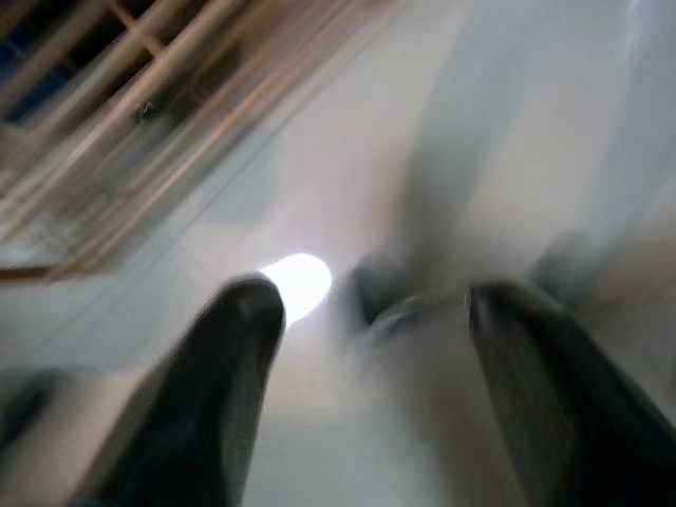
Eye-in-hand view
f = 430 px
### Distance of the surface at (517, 363) relative to the surface at (266, 369)? I need it in m. Tell me briefly.
About 0.053 m apart.

### How long would a straight line from the surface at (549, 388) to the surface at (536, 310) be? I need it in m. Tell me briefly.
Roughly 0.016 m in a straight line.

### Next, the distance between the surface at (252, 336) and the surface at (120, 289). I need it in m. Tell me briefly.
About 0.674 m apart.

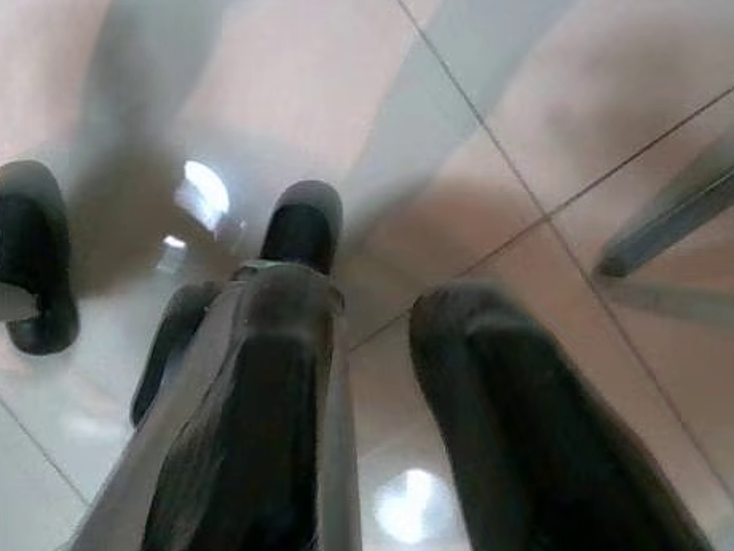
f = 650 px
### Distance of the surface at (106, 366) relative to the surface at (90, 39)? I need it in m. Tell me briefly.
About 0.312 m apart.

### How long would a straight line from the surface at (575, 291) to the surface at (69, 447) be? I need it in m. Tell me briefly.
Roughly 0.529 m in a straight line.

### Next, the distance between the surface at (603, 154) and the surface at (29, 361). I need it in m. Tell me briefly.
About 0.592 m apart.

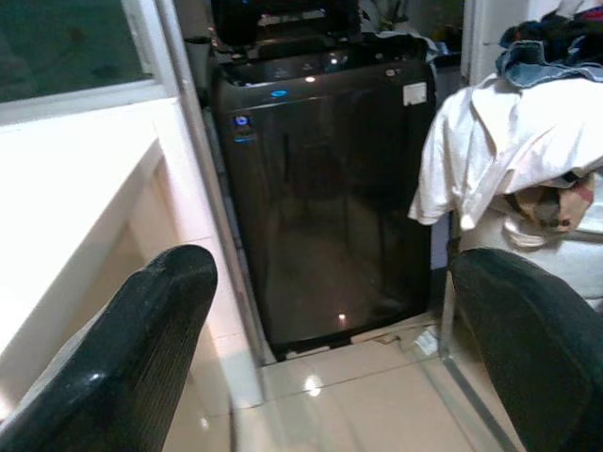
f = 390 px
### Distance of the surface at (568, 47) relative to the surface at (359, 28)? I need it in m. Tell me briefly.
About 0.502 m apart.

### How long would a straight line from the surface at (258, 250) to the surface at (482, 24) be? I need it in m. Tell me briefly.
Roughly 0.736 m in a straight line.

### Next, the distance between the surface at (532, 70) and the surface at (231, 173). I need it in m. Tell me briefly.
About 0.610 m apart.

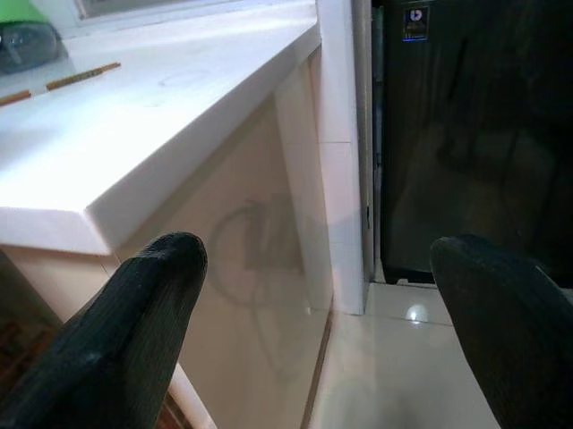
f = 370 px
### Distance of the surface at (457, 186) relative to the surface at (243, 231)? I need it in m. Tell me briefly.
About 0.687 m apart.

### How long would a straight line from the surface at (511, 262) to the surface at (125, 278) be? I need it in m. Tell me briefly.
Roughly 0.079 m in a straight line.

### Next, the distance between the surface at (166, 226) and the surface at (441, 156). I need it in m. Tell me briefly.
About 0.762 m apart.

